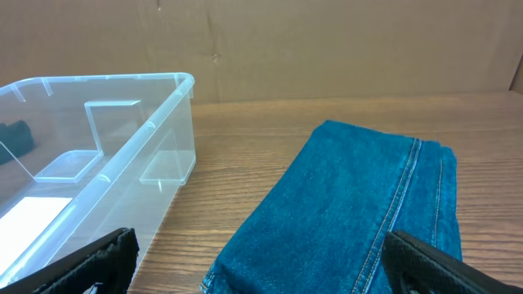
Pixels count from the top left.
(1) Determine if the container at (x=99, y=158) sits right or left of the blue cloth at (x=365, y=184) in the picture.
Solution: Left
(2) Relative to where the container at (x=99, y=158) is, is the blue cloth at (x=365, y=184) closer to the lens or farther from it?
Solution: Closer
